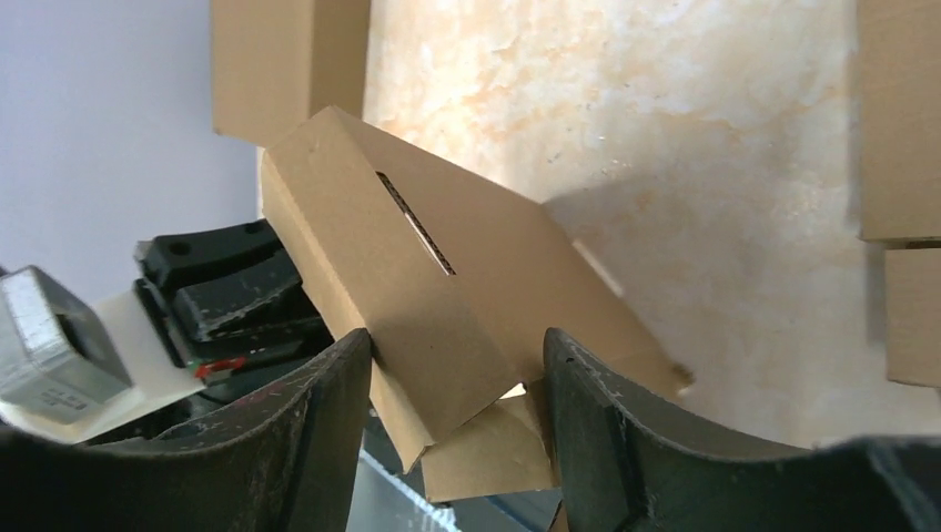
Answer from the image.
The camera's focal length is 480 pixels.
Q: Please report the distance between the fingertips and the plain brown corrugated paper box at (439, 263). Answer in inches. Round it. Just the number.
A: 1
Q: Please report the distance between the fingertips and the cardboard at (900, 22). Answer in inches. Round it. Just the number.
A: 8
